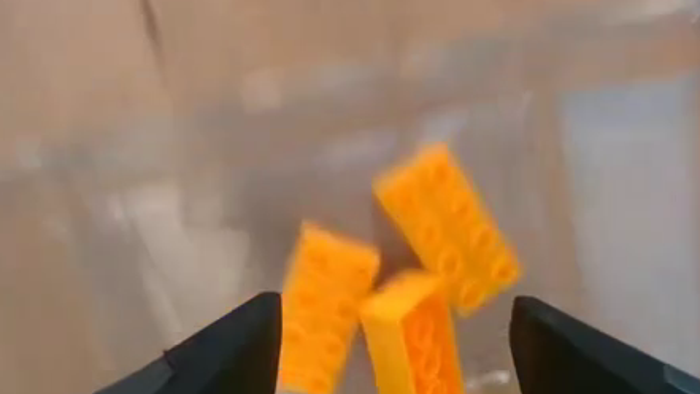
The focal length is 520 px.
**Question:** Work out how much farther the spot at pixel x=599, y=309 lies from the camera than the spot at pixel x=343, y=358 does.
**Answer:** 35 mm.

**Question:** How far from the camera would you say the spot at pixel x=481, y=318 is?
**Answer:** 223 mm.

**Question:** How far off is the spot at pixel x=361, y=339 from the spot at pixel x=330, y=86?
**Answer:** 104 mm.

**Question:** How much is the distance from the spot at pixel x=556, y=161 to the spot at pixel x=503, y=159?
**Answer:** 24 mm.

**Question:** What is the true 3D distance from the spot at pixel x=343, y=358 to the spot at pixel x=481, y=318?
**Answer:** 67 mm.

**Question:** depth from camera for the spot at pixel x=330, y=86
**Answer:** 202 mm.

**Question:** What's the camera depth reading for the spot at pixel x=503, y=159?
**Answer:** 215 mm.

